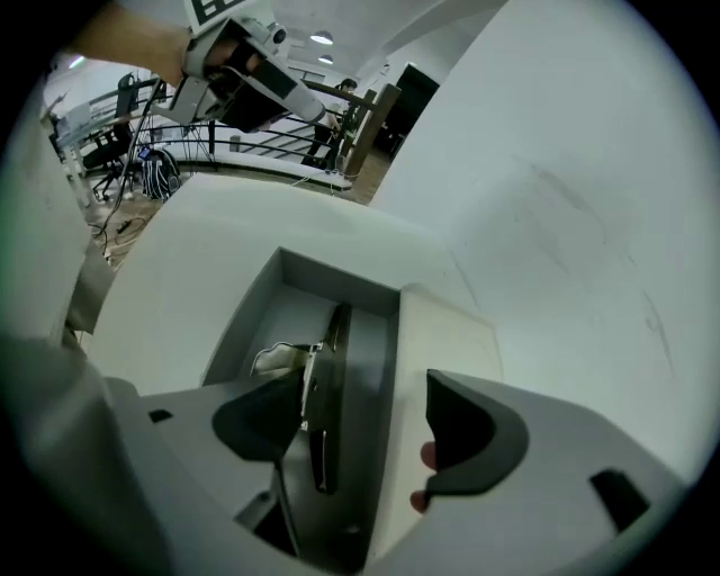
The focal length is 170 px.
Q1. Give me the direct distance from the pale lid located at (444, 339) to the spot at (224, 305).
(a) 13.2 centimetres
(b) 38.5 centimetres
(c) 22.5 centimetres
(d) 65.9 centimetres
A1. c

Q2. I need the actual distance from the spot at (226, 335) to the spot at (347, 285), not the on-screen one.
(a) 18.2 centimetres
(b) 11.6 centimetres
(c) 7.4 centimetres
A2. b

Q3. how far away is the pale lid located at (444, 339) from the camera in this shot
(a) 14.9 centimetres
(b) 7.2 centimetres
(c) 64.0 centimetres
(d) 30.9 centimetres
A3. a

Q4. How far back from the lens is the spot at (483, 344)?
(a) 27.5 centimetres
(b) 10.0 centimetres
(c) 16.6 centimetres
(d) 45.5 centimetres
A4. c

